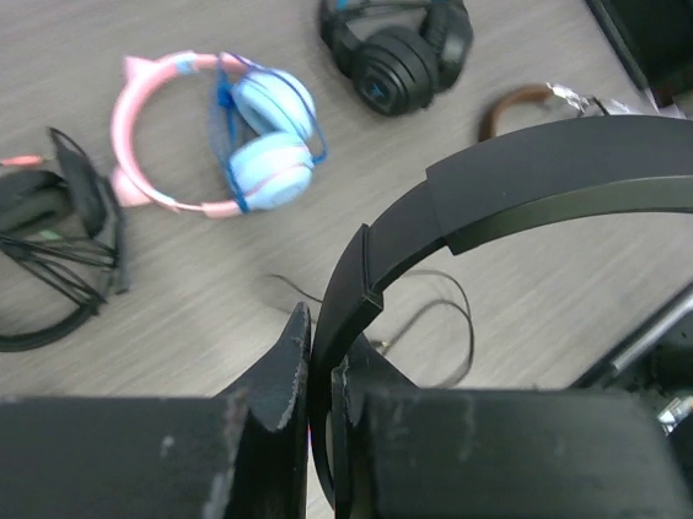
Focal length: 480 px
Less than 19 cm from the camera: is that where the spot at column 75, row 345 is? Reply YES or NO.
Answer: NO
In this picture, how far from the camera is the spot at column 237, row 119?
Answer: 53.2 cm
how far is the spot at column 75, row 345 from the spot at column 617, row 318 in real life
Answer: 63.3 cm
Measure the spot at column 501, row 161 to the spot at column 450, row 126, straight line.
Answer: 55.9 cm
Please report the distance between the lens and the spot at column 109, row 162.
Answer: 49.4 cm
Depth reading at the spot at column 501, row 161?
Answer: 8.3 cm
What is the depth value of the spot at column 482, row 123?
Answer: 62.4 cm
